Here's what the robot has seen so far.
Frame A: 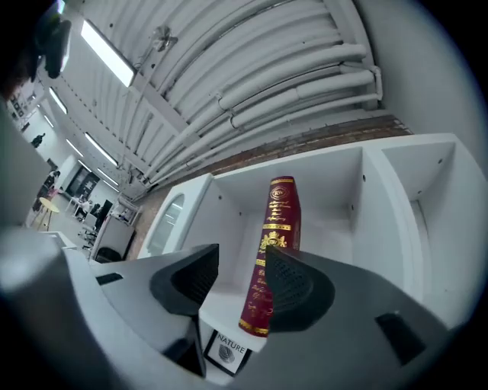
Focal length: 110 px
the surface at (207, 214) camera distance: 32.6 centimeters.
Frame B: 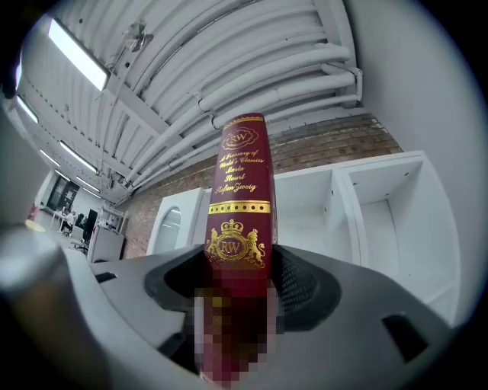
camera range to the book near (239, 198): 7.6 centimeters.
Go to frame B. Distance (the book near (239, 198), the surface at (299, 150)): 73.2 centimeters.
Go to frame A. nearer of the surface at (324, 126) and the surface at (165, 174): The surface at (324, 126).
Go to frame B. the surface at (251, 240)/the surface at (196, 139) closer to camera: The surface at (251, 240).
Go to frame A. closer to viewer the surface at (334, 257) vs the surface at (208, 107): The surface at (334, 257).
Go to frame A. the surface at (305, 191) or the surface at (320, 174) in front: The surface at (320, 174).
